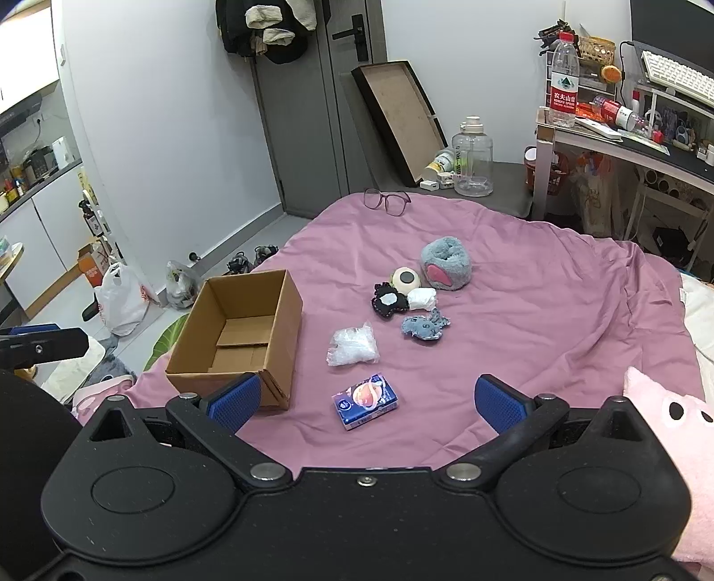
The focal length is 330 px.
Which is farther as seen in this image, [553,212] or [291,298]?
[553,212]

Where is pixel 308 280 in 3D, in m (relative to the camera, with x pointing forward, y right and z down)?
(0.639, -0.093, -0.019)

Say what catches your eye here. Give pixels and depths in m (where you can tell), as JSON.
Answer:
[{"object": "black plush", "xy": [389, 301], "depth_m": 0.536}, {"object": "pink pillow", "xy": [670, 430]}, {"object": "white roll", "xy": [422, 298], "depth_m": 0.517}, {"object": "grey fluffy paw", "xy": [445, 265], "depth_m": 0.537}, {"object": "cream round plush", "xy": [405, 278], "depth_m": 0.570}, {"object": "blue tissue pack", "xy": [365, 401], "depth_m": 0.394}]

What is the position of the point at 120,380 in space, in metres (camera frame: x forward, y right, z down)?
(0.977, -0.881, 0.329)

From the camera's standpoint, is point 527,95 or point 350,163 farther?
point 350,163

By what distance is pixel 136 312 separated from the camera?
1.318 metres

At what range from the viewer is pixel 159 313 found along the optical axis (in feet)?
4.517

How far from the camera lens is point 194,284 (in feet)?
4.539

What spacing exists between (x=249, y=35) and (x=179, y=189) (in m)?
0.771

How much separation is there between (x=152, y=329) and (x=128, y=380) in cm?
35.9

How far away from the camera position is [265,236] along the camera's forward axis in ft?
5.861

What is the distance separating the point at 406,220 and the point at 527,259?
0.945ft

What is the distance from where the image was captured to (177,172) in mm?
1305

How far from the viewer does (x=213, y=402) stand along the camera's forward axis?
0.091 metres

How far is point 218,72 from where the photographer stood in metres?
1.264

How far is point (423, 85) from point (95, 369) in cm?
181.9

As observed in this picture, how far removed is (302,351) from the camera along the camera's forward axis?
0.507m
